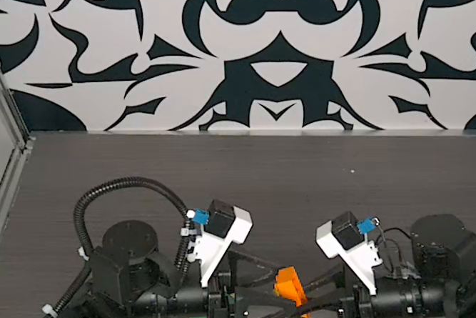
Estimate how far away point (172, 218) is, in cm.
59.1
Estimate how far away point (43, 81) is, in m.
1.170
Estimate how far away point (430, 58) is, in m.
1.132
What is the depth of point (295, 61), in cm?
114.8
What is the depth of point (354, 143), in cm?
125.9
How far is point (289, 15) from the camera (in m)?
1.054
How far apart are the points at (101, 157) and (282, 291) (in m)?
0.753
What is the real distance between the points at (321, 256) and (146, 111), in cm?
75.4
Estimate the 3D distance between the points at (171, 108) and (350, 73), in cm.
39.9
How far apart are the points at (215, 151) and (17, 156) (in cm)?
45.9
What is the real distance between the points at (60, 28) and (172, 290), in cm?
69.9
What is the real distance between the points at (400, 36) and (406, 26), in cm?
2.2
